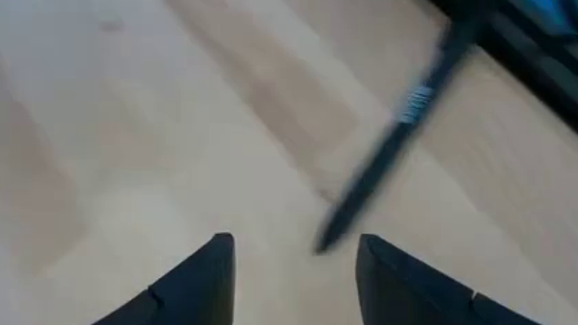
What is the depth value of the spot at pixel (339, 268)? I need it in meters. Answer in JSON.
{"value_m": 0.193}
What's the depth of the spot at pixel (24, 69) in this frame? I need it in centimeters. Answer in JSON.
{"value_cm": 25.2}
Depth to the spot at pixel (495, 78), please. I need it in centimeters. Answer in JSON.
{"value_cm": 20.6}
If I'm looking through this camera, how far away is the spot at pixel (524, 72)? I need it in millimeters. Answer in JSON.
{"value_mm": 201}
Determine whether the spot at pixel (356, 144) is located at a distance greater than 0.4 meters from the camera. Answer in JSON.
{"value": false}
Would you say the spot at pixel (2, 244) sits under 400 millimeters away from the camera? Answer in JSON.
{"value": true}
